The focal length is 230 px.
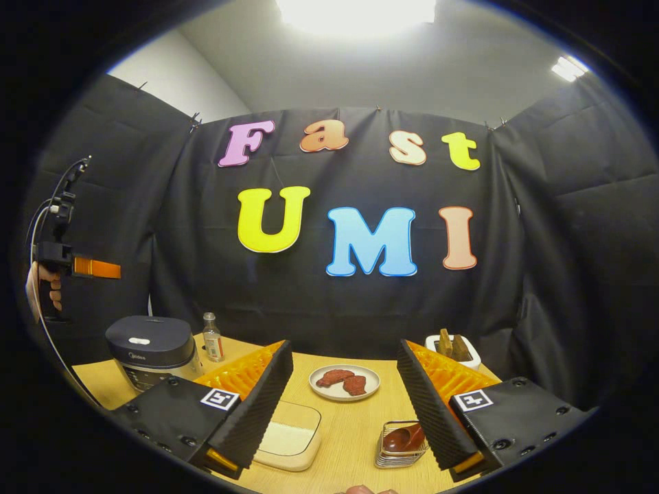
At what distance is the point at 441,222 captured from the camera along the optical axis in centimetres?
82.9

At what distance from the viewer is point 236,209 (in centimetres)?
86.2

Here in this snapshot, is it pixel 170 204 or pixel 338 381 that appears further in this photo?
pixel 170 204

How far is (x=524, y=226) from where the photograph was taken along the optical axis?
2.322ft

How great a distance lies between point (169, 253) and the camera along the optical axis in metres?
0.84

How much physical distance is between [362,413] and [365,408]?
0.02 meters

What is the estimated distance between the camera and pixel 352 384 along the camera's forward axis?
50.9 cm

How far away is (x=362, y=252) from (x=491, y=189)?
0.76 meters

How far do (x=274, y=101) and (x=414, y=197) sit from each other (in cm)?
217.9

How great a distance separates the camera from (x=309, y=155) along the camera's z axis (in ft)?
2.95

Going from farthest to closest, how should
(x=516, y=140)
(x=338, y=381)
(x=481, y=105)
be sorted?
1. (x=481, y=105)
2. (x=516, y=140)
3. (x=338, y=381)

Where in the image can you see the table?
(353, 426)

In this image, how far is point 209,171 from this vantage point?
0.89 m

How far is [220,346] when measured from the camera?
23.14 inches

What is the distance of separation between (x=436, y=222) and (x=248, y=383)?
0.91 m

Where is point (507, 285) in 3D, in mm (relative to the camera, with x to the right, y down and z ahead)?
(761, 184, 702)

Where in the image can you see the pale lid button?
(139,341)

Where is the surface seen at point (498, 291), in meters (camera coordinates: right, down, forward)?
(0.720, 0.217, 0.717)

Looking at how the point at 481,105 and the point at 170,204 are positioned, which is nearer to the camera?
the point at 170,204

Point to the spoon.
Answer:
(404, 438)
